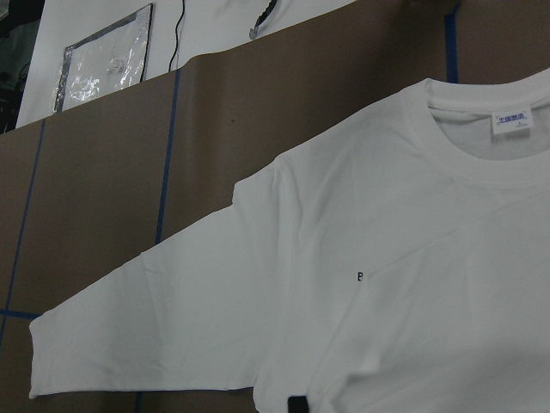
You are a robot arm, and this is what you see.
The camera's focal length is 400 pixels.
Depth of the point at (481, 376) from the viewer?

32.9 centimetres

Find the depth of the point at (330, 52).

47.5 centimetres

I want to know how far the point at (73, 374) is from the camera.

59.6 centimetres

Estimate how far from the lens the point at (40, 144) is.

82.1 centimetres

How far off is the point at (349, 397) from whoever took this picture?

36.4 centimetres

How far would I have to move to get from the point at (73, 374) to the point at (349, 397) in a straight line?

44.5 centimetres

